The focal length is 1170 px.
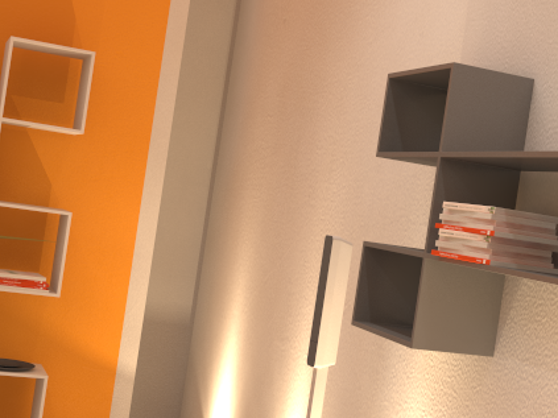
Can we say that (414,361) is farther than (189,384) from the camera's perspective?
No

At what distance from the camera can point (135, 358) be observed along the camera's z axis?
20.7ft

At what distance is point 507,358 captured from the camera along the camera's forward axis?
3155 mm

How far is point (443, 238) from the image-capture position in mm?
3035

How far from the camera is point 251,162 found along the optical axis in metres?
6.01

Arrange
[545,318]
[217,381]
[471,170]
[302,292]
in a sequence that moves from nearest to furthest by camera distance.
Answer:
[545,318]
[471,170]
[302,292]
[217,381]

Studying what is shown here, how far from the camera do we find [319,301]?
3.96m

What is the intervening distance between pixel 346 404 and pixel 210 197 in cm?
284

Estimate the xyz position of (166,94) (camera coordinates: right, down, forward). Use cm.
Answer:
(-59, -61, 631)

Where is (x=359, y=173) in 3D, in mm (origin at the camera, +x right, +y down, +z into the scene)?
(309, -136, 4475)

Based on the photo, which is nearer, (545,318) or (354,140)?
(545,318)

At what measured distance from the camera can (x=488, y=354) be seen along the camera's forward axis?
10.6 feet

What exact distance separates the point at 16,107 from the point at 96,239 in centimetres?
78

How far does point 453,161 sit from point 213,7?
3936mm

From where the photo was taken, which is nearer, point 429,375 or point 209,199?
point 429,375

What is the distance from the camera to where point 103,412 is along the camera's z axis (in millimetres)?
6288

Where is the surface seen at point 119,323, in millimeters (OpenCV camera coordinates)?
(-835, 607, 6295)

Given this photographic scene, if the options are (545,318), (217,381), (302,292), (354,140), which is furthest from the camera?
(217,381)

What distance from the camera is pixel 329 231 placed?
4718 millimetres

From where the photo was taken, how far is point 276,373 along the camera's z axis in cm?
512

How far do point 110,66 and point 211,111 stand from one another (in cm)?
85

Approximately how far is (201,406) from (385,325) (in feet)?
9.37

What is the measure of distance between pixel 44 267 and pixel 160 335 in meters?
0.97
